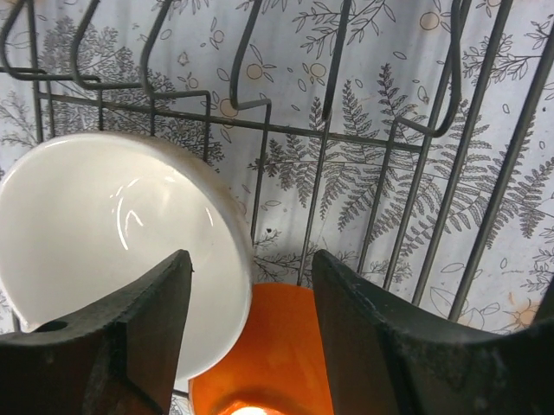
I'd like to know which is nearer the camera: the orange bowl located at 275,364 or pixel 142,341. pixel 142,341
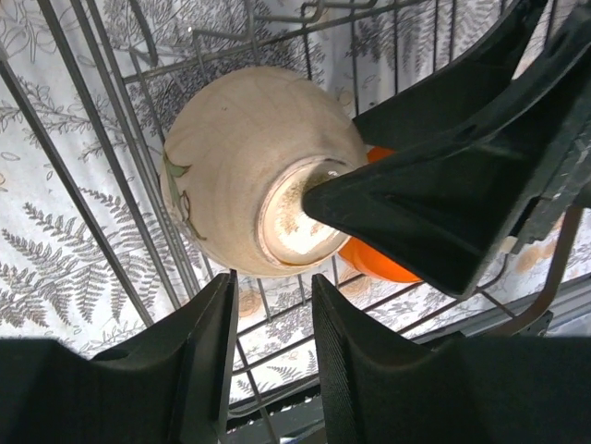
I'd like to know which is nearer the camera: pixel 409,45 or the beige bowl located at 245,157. the beige bowl located at 245,157
